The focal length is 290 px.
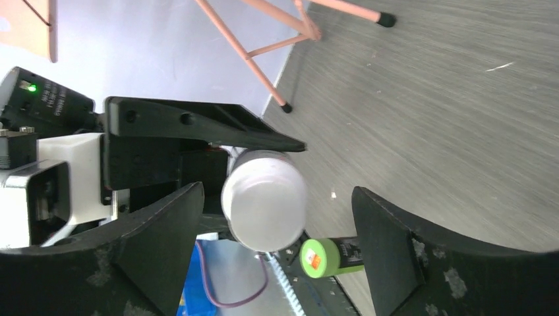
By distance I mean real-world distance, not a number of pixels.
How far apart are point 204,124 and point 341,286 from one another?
395mm

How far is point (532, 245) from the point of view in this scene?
10.92 inches

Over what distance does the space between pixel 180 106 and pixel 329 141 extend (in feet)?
1.203

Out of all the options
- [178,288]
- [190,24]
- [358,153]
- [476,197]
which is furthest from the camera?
[190,24]

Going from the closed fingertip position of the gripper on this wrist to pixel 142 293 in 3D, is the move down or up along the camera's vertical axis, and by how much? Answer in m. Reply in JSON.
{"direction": "down", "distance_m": 0.025}

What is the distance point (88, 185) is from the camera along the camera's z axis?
18.3 cm

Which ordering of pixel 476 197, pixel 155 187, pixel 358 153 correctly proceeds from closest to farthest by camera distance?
pixel 155 187 → pixel 476 197 → pixel 358 153

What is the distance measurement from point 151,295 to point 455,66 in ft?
1.331

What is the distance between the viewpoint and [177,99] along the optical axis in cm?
70.8

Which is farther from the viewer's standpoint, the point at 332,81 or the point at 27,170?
the point at 332,81

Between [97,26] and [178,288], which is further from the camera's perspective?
[97,26]

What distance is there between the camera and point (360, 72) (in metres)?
0.485

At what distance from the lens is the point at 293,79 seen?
2.111 feet

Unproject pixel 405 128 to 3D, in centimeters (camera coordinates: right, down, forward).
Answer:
(17.7, -4.4, 40.5)

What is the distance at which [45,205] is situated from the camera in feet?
0.517

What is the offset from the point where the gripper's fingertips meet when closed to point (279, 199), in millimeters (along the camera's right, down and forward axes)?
(2, 4, -2)

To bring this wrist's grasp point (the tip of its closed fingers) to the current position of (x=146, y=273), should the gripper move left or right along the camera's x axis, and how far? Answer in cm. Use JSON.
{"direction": "left", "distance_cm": 4.0}

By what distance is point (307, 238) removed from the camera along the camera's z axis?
54.2 cm

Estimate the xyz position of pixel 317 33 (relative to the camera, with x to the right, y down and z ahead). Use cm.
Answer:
(7.0, -24.1, 54.6)

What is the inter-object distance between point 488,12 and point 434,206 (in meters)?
0.240

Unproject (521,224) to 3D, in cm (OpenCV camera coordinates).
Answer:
(24.3, 6.7, 28.6)

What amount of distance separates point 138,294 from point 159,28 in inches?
25.48

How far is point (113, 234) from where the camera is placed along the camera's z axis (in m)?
0.082

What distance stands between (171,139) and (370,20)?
41.7 cm

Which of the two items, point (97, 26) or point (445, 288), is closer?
point (445, 288)

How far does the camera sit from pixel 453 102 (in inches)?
13.89

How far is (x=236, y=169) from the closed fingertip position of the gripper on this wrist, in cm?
2.7
